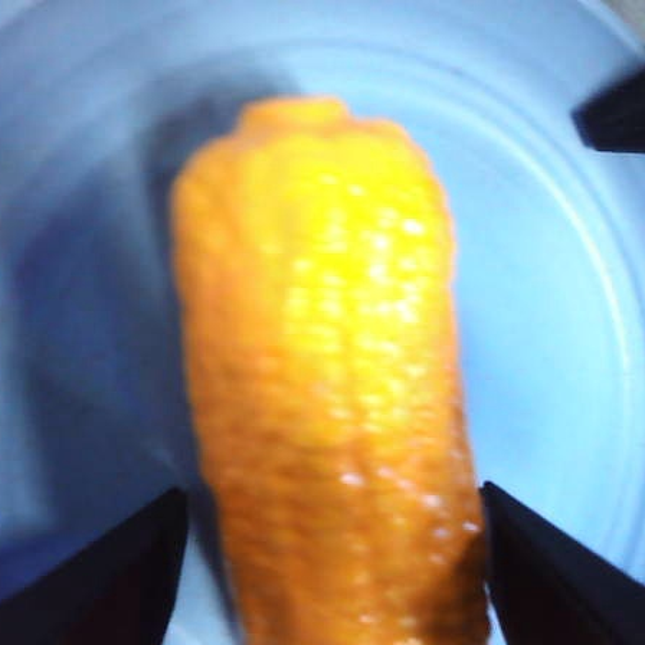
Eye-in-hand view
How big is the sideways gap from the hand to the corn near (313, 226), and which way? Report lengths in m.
Close to 0.004 metres to the left.
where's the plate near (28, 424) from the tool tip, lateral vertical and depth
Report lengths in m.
It's 0.056 metres to the left, 0.016 metres up and 0.001 metres forward.
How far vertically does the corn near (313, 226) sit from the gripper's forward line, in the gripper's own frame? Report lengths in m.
A correction of 0.054 metres up.
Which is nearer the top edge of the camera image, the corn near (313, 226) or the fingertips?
The corn near (313, 226) is closer to the top edge than the fingertips.
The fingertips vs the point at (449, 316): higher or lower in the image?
In the image, the fingertips appear lower than the point at (449, 316).
